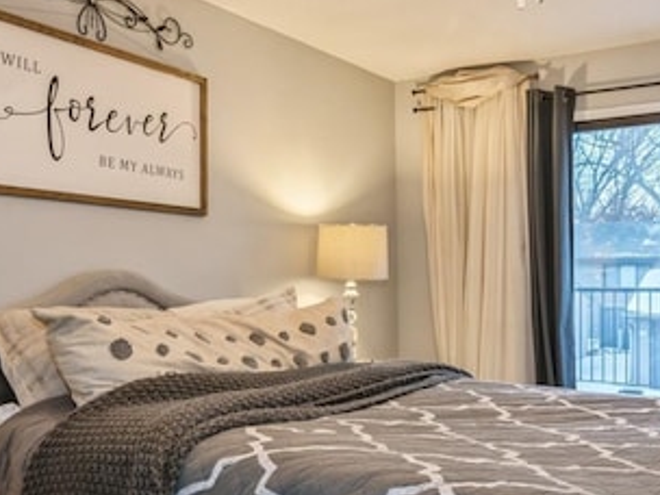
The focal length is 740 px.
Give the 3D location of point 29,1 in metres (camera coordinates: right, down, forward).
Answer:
(-0.99, -0.81, 2.47)

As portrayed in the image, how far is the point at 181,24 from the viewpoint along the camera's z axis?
9.97 feet

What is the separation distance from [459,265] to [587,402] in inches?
84.5

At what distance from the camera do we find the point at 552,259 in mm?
3931

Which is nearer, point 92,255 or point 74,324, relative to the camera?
point 74,324

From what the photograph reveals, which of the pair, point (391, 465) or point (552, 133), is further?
point (552, 133)

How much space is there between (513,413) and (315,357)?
812 millimetres

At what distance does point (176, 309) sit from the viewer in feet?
8.72

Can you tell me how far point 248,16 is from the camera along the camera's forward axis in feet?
11.0

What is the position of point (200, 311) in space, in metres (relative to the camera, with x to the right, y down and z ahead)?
(-0.46, 0.23, 2.63)

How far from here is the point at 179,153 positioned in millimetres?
2991

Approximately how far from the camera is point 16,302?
93.5 inches

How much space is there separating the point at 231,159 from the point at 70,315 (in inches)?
54.7

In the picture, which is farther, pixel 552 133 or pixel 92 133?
pixel 552 133

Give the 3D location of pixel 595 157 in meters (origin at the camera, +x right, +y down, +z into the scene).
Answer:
(1.46, -0.49, 4.06)

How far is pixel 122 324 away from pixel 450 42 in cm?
239

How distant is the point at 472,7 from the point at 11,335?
7.61ft

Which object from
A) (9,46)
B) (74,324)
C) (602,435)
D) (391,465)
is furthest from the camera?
(9,46)

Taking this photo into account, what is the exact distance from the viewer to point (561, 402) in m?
2.10

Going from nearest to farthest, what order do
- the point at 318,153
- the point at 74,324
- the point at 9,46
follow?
the point at 74,324 → the point at 9,46 → the point at 318,153

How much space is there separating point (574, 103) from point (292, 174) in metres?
1.59

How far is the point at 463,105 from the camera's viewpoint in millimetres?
4203

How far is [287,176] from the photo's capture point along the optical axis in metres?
3.62
